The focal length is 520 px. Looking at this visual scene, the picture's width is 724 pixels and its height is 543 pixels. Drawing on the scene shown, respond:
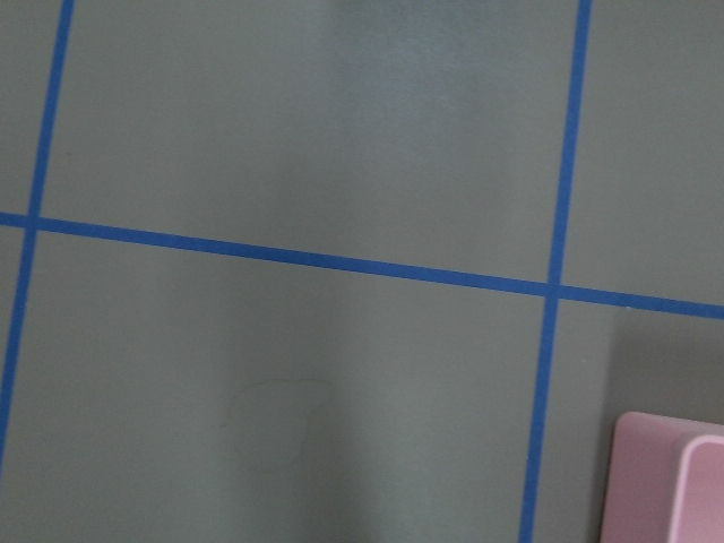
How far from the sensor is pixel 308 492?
1.281ft

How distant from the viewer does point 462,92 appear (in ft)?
1.30

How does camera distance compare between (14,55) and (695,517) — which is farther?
(14,55)

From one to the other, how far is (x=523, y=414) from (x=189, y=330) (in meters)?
0.26

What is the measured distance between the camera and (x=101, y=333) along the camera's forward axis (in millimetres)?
398

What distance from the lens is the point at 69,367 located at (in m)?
0.40

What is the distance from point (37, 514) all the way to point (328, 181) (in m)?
0.34

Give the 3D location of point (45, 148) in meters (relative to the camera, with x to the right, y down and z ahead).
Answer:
(-0.246, -0.094, 0.404)

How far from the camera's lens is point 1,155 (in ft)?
1.33

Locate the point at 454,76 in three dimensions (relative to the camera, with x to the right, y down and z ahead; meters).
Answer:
(0.069, -0.147, 0.398)

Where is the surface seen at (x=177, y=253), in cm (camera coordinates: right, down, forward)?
(-14.2, -1.2, 39.9)

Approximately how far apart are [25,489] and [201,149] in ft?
0.95

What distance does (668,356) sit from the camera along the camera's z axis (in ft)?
1.27

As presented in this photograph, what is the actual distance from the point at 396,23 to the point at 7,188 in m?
0.33

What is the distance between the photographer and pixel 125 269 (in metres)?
0.40

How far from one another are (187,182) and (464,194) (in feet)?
0.69

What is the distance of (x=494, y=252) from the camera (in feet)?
1.29

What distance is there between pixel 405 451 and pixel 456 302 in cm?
11.8

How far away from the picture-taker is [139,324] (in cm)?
39.7
